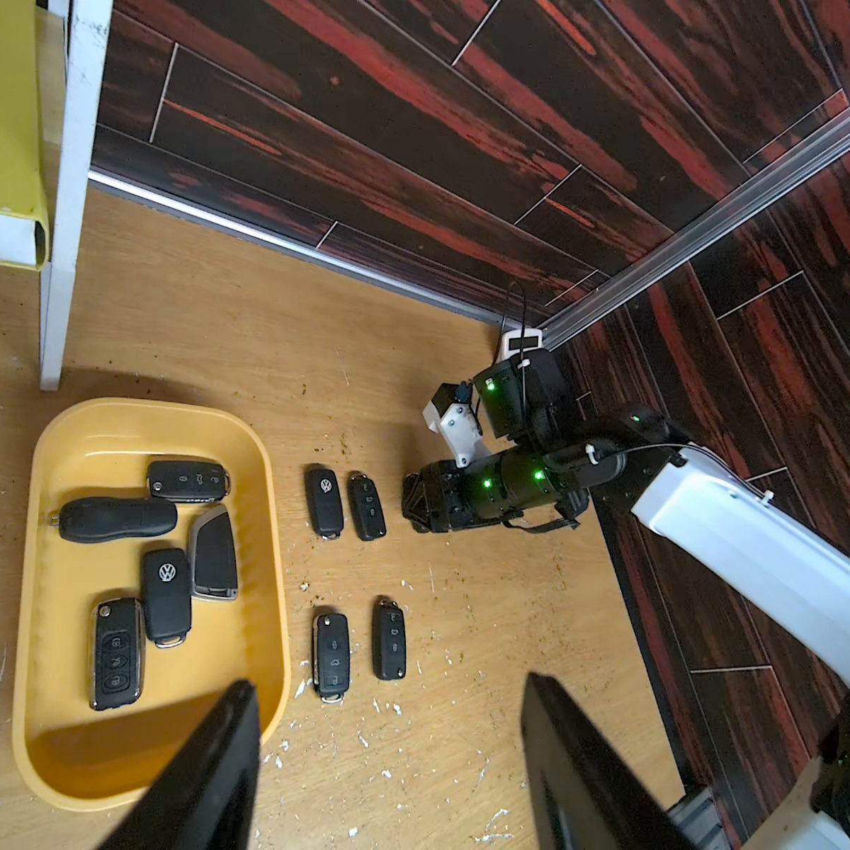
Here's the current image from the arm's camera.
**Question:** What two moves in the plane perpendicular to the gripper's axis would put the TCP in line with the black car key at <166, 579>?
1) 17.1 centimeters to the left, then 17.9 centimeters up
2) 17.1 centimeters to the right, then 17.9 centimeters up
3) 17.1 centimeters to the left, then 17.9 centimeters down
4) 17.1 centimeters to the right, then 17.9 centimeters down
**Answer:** 3) 17.1 centimeters to the left, then 17.9 centimeters down

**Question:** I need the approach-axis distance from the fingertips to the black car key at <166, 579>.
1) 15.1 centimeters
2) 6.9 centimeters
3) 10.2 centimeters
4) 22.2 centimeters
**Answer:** 4) 22.2 centimeters

